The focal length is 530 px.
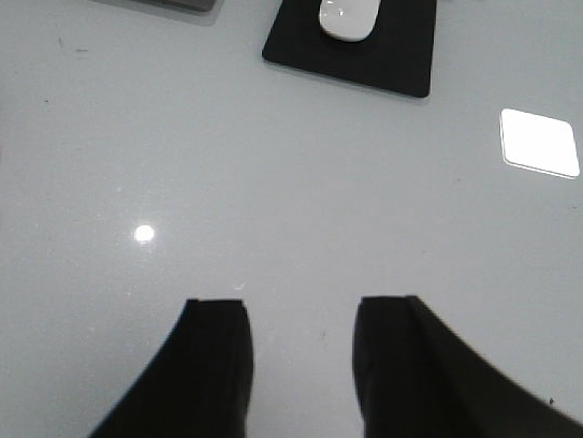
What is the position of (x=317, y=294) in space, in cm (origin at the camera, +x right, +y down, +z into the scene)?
(1.8, 5.2, 36.3)

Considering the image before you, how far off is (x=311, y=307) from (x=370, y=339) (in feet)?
0.855

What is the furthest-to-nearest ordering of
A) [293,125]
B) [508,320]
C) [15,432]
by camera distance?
[293,125], [508,320], [15,432]

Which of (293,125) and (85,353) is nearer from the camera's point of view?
(85,353)

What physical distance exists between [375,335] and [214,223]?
29.4cm

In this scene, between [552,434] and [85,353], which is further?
[85,353]

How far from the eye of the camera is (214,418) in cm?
7.5

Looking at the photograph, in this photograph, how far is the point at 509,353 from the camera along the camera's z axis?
1.176 feet

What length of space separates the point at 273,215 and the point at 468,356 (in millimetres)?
312

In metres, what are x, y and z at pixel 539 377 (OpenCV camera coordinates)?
(0.161, 0.103, 0.352)

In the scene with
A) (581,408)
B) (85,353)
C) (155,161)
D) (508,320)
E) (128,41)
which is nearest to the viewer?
(85,353)

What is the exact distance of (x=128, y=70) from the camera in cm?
46.4

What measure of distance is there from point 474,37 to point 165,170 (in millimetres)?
368

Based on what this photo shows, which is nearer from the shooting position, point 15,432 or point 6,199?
point 15,432

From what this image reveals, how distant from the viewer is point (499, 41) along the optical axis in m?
0.567

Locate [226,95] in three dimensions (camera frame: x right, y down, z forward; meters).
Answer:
(-0.058, -0.110, 0.463)

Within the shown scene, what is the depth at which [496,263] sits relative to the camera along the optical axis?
399 millimetres

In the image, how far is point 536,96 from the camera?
52.1 centimetres

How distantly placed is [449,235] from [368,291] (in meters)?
0.085

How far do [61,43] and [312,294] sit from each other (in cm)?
32.3

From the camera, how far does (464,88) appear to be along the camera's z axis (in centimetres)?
51.3

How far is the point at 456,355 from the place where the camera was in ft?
0.288

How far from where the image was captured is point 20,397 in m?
0.303
